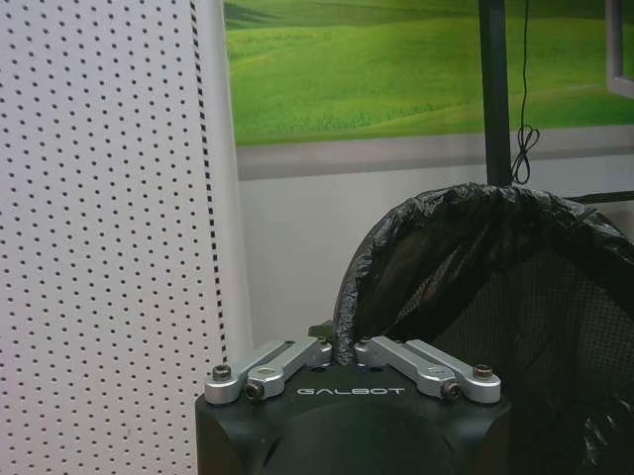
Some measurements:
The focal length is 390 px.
1. what depth is the surface at column 544, row 232 at
about 0.267 meters
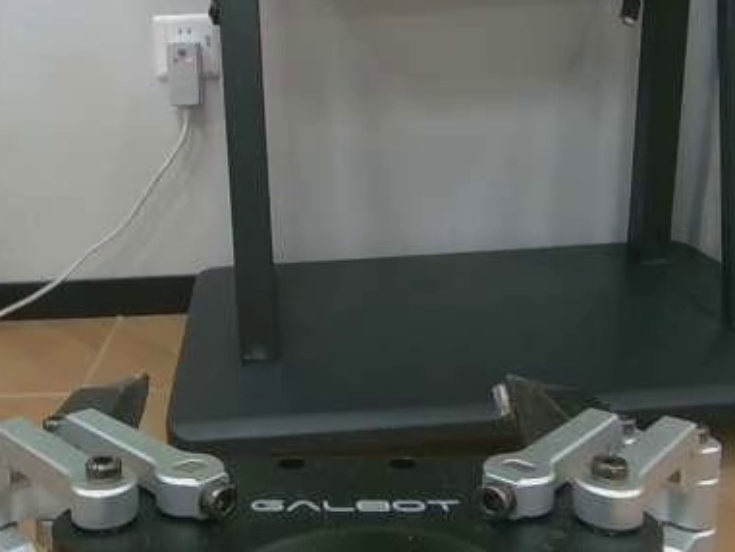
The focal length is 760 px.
2. what depth is the surface at column 147, row 282 at
about 1.123 meters
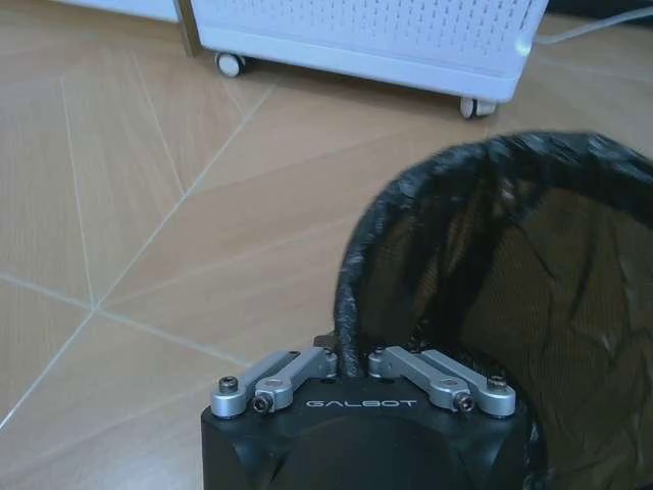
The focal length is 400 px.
3. what depth is the surface at column 115, row 446 at
about 0.393 meters
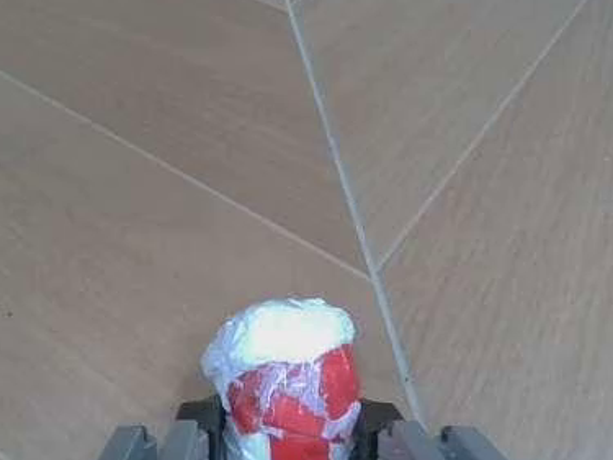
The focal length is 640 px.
4. what depth is the surface at column 25, row 146 at
about 0.315 meters
